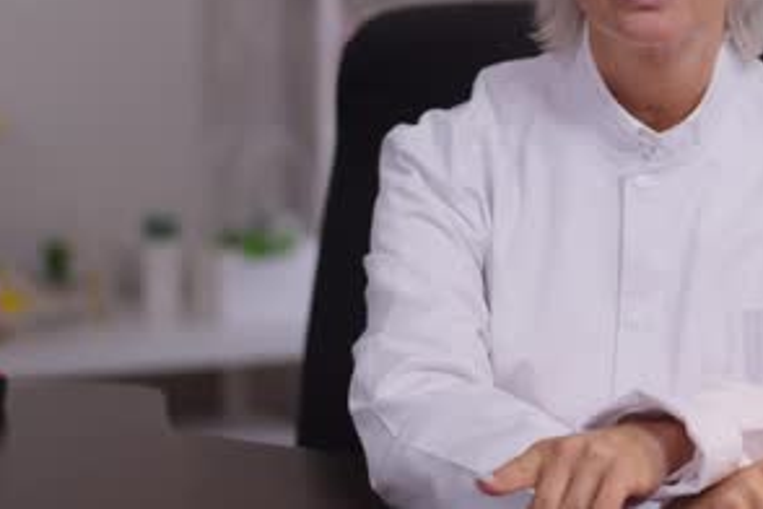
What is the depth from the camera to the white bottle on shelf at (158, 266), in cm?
434.2
